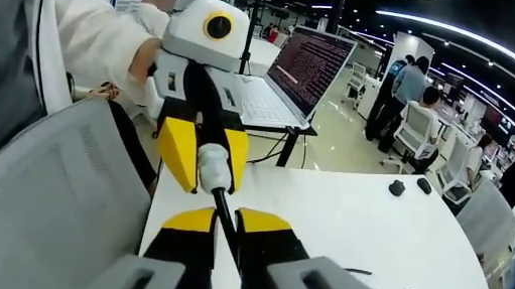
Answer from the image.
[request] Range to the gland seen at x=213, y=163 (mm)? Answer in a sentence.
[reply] From the viewpoint of this photo, the gland seen at x=213, y=163 is 127 millimeters away.
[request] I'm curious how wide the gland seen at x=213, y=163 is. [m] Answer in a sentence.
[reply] A gripper closing on the gland seen at x=213, y=163 needs an opening of about 0.020 meters.
